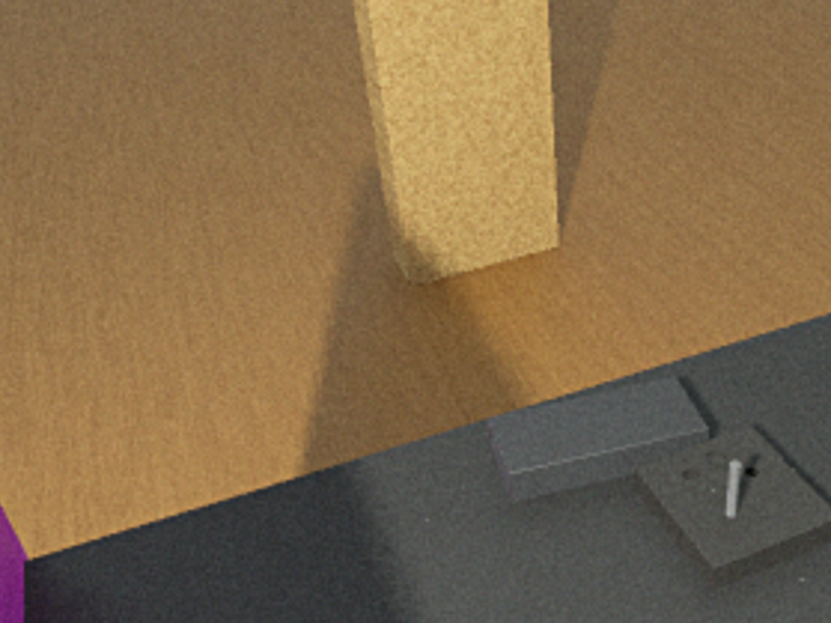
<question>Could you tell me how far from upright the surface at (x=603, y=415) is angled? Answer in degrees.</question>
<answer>90 deg</answer>
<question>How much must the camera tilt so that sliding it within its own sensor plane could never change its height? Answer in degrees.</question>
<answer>55 deg</answer>
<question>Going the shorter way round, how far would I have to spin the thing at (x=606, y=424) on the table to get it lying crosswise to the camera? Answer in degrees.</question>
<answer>10 deg</answer>
